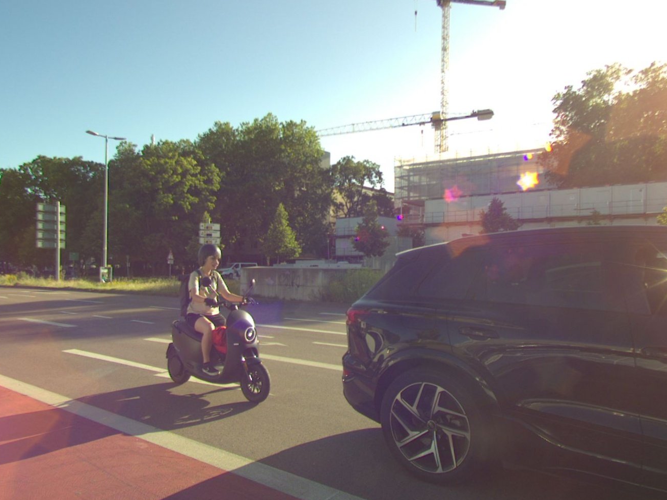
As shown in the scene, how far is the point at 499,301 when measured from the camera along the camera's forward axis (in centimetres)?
328

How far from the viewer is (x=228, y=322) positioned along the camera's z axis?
19.1 ft

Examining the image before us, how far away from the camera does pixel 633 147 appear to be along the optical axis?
163 feet

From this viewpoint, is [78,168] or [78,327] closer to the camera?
[78,327]

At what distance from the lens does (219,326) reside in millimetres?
5735

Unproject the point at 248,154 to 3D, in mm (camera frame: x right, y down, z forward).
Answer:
(-13281, -14496, 78476)

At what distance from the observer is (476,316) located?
327 cm

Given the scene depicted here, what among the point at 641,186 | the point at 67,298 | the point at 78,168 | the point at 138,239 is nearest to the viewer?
the point at 67,298

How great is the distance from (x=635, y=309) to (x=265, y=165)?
7804 centimetres

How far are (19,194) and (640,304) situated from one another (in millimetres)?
90489

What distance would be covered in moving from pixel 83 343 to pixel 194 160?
213ft

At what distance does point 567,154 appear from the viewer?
6132 cm

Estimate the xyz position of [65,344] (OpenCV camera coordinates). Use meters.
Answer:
(-5.09, 1.74, 9.32)

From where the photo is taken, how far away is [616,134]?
52411 mm

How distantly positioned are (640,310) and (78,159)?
84786 millimetres

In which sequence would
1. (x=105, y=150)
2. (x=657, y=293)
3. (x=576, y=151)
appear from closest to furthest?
(x=657, y=293) → (x=105, y=150) → (x=576, y=151)

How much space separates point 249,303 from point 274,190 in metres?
68.1

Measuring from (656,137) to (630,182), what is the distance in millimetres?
6648

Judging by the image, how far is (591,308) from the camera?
2.98 m

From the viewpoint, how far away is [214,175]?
2648 inches

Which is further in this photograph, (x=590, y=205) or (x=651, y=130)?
(x=651, y=130)

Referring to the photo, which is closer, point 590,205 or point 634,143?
point 590,205

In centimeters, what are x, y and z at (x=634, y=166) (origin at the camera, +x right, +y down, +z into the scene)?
(2834, -770, 5008)
